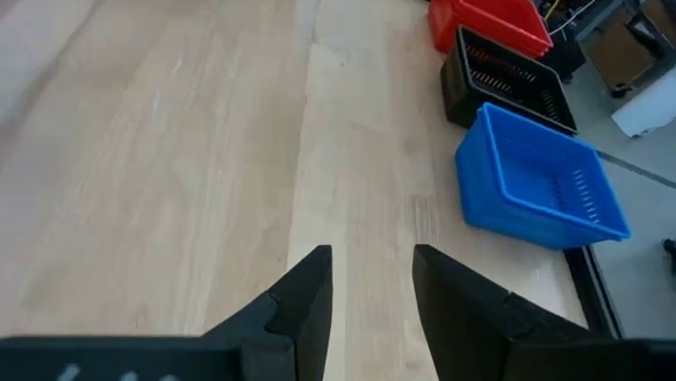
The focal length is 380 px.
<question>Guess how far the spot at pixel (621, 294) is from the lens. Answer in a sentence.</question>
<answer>The spot at pixel (621, 294) is at a depth of 170.9 centimeters.</answer>
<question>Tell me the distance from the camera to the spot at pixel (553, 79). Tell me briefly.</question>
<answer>The depth of the spot at pixel (553, 79) is 47.8 centimeters.</answer>
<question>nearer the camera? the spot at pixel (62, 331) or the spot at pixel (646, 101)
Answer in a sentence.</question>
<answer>From the camera's viewpoint, the closer of the spot at pixel (62, 331) and the spot at pixel (646, 101) is the spot at pixel (62, 331).</answer>
